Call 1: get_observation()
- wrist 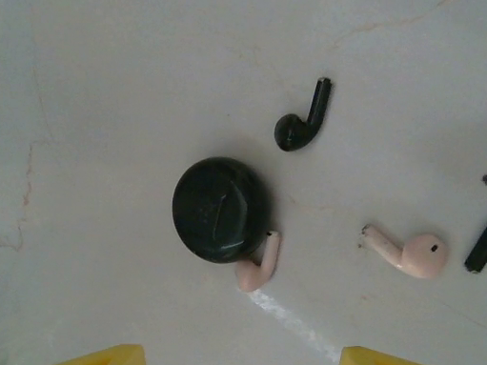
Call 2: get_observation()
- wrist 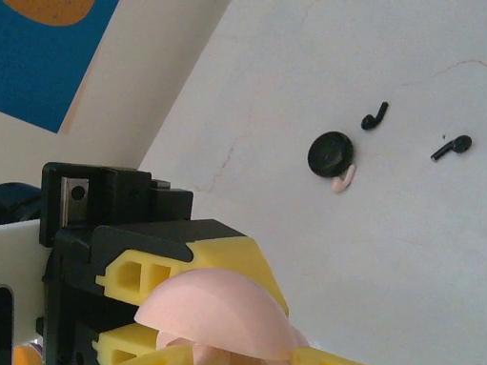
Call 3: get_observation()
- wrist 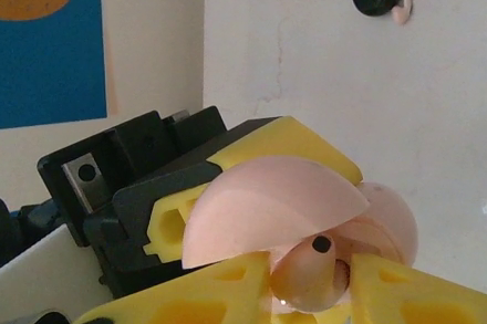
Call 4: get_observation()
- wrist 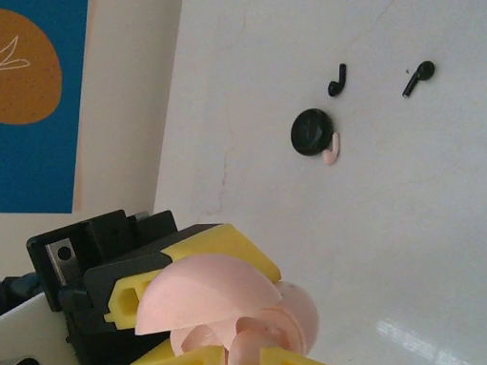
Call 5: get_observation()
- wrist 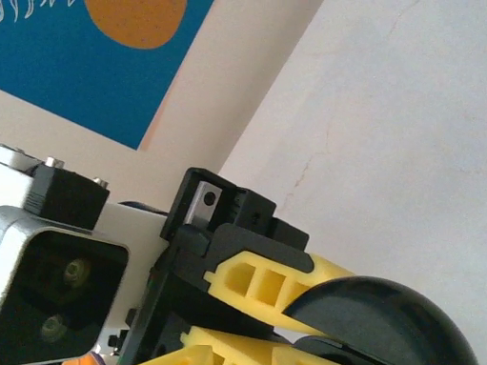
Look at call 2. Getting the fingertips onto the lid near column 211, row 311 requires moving 0.8 cm left, 1.4 cm up and 0.3 cm forward.
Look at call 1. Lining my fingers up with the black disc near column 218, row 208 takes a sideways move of 1.0 cm left.
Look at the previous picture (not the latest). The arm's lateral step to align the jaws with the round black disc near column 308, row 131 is 6.9 cm right.
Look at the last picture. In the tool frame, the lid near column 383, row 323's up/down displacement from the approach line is 2.0 cm up.
